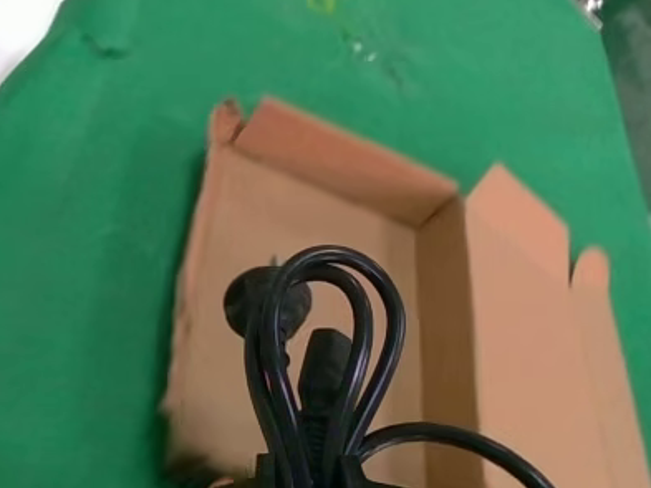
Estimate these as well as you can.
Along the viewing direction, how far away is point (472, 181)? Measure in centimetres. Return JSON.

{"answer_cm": 62.2}

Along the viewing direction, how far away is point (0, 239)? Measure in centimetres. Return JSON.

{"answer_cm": 35.8}

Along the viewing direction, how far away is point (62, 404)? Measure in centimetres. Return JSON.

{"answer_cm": 33.6}

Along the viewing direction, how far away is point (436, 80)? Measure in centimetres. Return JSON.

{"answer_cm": 67.1}

